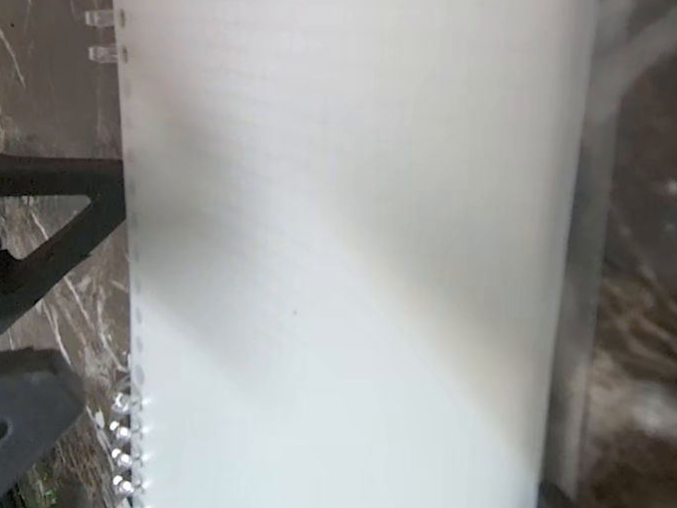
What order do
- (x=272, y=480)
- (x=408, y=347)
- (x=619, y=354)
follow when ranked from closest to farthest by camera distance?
1. (x=619, y=354)
2. (x=408, y=347)
3. (x=272, y=480)

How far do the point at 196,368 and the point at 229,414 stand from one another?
20 millimetres

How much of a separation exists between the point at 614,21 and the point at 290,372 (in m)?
0.10

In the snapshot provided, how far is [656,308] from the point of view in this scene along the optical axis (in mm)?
89

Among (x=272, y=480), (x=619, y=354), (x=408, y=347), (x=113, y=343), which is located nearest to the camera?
(x=619, y=354)

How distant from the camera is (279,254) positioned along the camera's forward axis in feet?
0.49

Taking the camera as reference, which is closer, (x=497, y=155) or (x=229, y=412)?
(x=497, y=155)

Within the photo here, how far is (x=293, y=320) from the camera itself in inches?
5.95

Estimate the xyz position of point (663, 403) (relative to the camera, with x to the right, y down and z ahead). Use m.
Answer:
(0.041, 0.017, 0.091)

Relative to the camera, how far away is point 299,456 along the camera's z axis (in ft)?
0.53

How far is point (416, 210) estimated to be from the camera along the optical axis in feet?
0.38

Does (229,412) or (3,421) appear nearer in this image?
(3,421)

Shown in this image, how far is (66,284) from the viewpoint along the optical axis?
29.8 cm

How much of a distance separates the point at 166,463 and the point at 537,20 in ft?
0.62

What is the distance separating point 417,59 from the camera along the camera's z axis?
107 mm

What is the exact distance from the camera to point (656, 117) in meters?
0.08

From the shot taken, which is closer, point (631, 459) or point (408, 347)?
point (631, 459)

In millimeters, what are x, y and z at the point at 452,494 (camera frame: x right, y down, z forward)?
(19, 37, 124)

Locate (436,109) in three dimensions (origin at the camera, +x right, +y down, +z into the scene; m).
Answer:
(0.016, -0.022, 0.107)

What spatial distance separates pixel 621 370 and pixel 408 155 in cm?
4.4

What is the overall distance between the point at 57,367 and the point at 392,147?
8.2 centimetres

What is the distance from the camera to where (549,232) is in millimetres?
97
